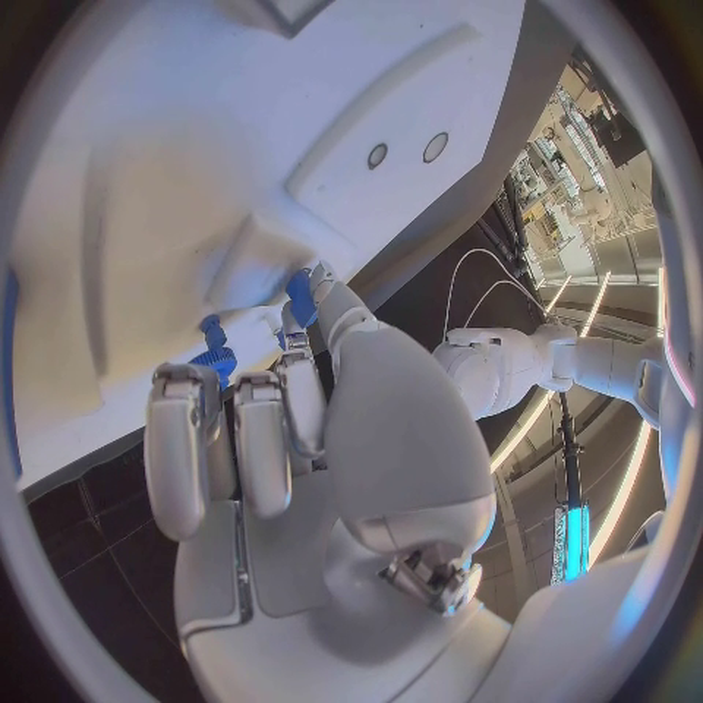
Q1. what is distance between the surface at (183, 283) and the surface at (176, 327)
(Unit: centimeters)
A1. My estimate is 3.1 centimeters.

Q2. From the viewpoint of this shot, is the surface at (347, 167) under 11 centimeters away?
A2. Yes.

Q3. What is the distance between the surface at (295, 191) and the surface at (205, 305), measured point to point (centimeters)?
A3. Somewhere around 7.4 centimeters.

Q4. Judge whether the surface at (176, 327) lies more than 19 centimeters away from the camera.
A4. No.

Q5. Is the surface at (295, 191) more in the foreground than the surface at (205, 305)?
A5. Yes.

